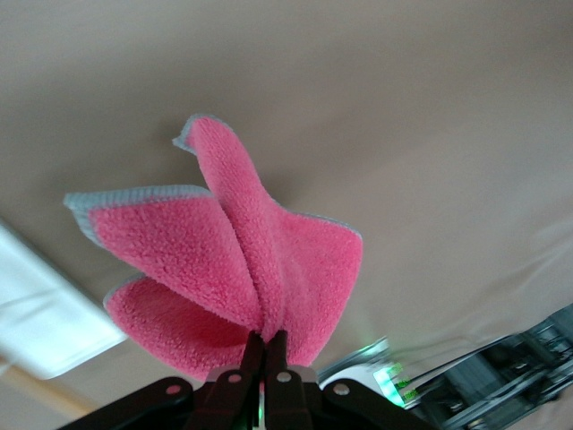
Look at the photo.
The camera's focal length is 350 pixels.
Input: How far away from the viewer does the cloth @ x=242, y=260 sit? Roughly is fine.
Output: Around 15 cm.
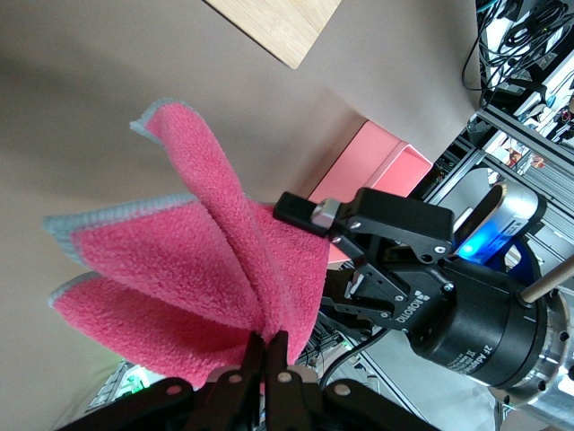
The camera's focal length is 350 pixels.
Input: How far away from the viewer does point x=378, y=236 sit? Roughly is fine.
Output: Around 22 cm.
